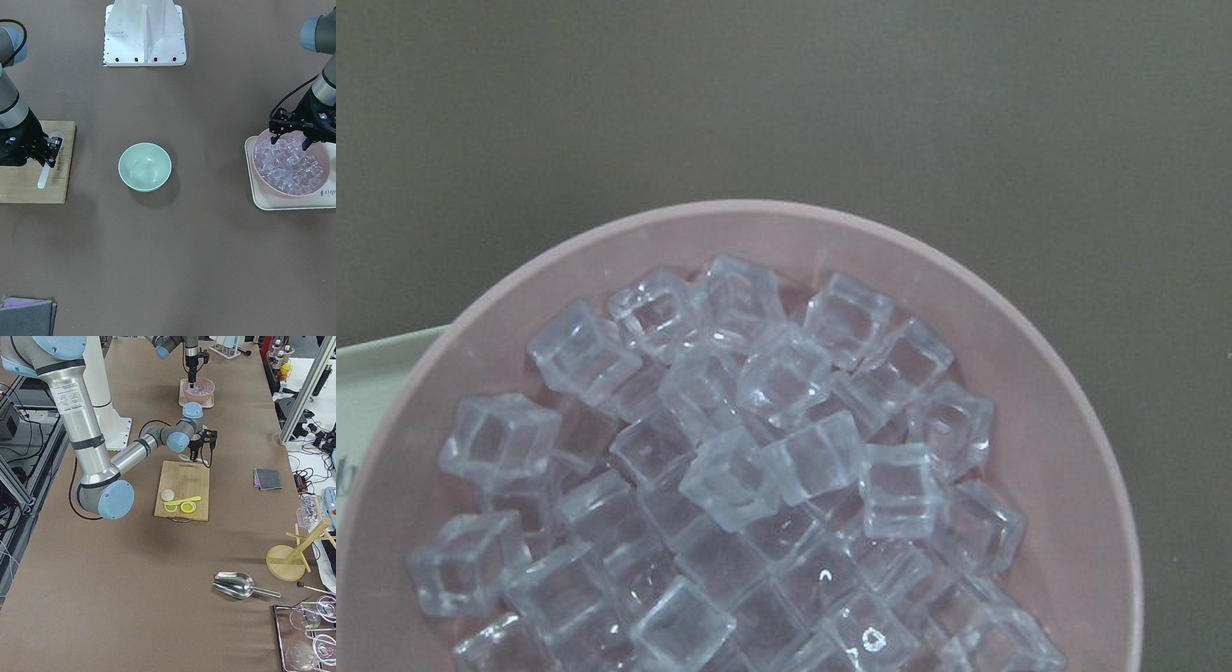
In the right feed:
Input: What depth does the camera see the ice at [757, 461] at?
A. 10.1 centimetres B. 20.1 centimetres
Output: B.
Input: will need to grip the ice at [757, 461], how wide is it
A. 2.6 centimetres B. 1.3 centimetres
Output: A.
